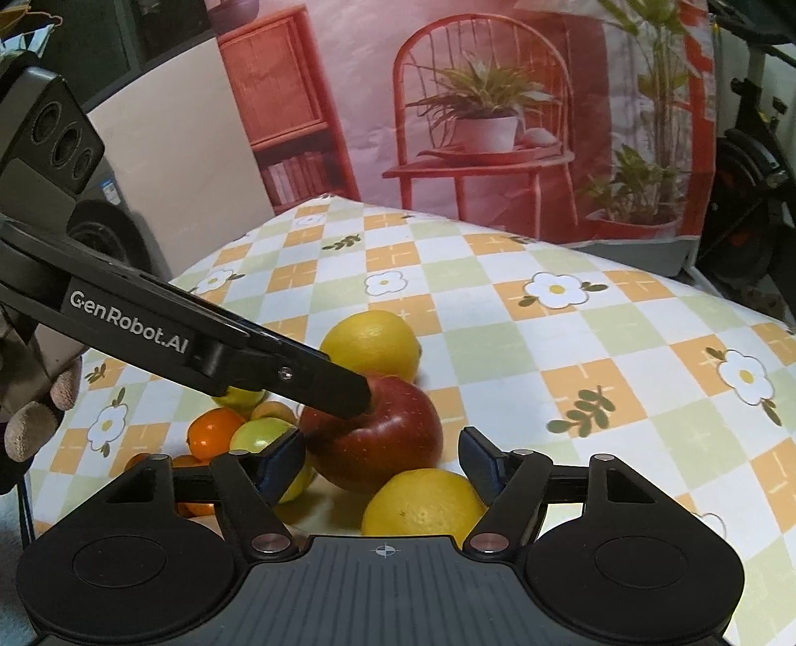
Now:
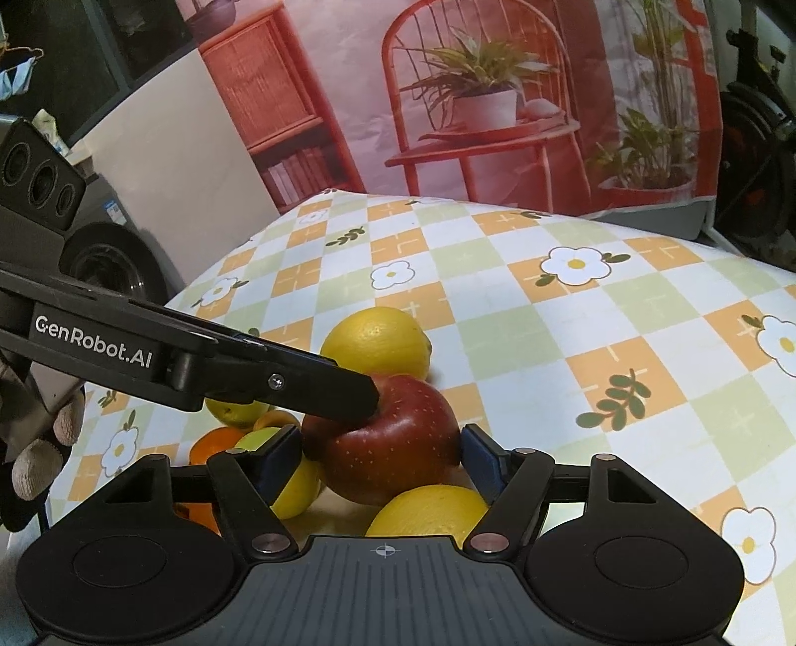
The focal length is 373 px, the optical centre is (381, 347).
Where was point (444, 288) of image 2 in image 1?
[433, 300]
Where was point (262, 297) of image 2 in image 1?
[258, 291]
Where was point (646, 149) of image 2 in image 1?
[637, 185]
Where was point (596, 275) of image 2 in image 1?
[574, 301]
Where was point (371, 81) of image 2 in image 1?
[379, 93]
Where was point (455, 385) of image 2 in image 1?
[439, 387]
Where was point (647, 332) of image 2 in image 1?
[616, 354]
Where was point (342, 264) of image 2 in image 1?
[337, 268]
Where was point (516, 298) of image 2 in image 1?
[499, 315]
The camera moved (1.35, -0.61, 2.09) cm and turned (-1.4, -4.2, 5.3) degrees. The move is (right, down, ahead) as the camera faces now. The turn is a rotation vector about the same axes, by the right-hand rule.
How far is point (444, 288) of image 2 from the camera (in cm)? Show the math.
Same point in image 1: (433, 300)
Lens distortion: small
Corrected for the turn = (433, 300) rotated by (1.4, 4.2, -5.3) degrees = (456, 284)
Parallax in x = 456 - 444 = 12 px
Pixels from centre = 456 - 381 = 75 px
Depth = (focal length * move right - pixels from centre * move ahead) / parallax = (373 * 1.35 - 75 * 2.09) / 12 = (503.55 - 156.75) / 12 = 346.8 / 12 = 28.9 cm
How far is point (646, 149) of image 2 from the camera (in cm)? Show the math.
Same point in image 1: (637, 185)
Lens distortion: too large to triangulate
Depth ~ 64.6 cm
